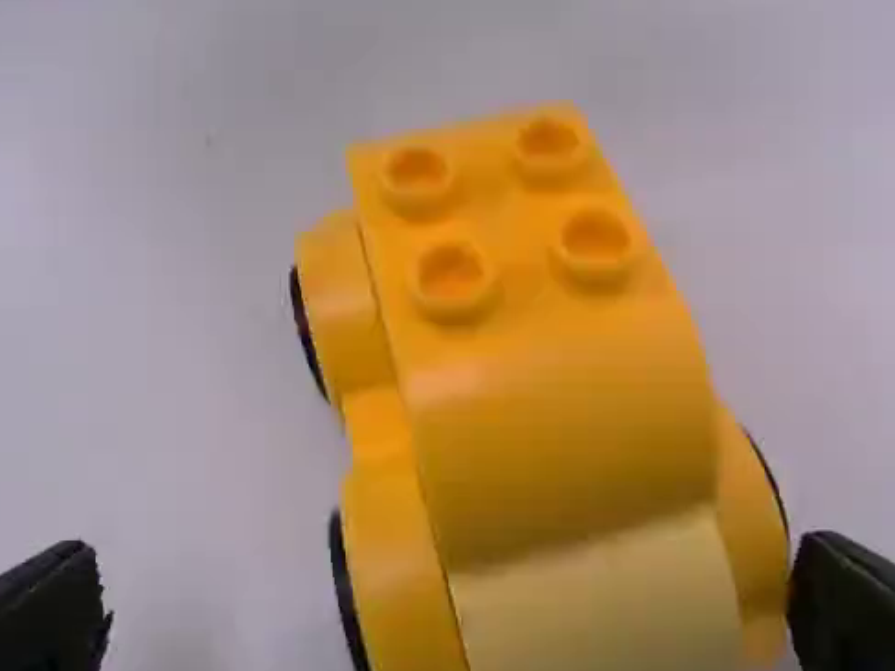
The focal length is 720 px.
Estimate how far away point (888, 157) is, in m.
0.166
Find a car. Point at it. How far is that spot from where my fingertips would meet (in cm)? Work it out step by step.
Where the fingertips would meet: at (448, 578), depth ≈ 9.5 cm
Car: at (543, 436), depth ≈ 7.9 cm
Forward = object depth - fingertip depth = 7.9 - 9.5 = -1.6 cm
Right of the fingertips ≈ 1.0 cm
Down from the fingertips ≈ -2.1 cm
Distance = √(forward² + right² + down²) = √((-1.6)² + 1.0² + (-2.1)²) = 2.8 cm
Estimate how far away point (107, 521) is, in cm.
13.2
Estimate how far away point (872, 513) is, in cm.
12.1
